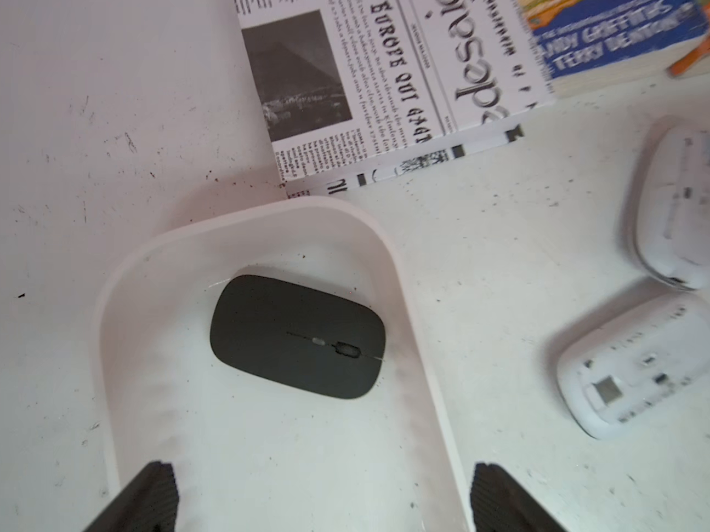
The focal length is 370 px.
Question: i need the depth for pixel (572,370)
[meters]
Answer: 0.234 meters

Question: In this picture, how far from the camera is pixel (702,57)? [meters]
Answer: 0.282 meters

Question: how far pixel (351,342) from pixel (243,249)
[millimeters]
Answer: 85 millimeters

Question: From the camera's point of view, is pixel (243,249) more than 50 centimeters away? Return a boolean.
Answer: false

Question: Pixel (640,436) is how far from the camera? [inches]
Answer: 9.8 inches

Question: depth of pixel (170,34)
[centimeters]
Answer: 28.2 centimeters

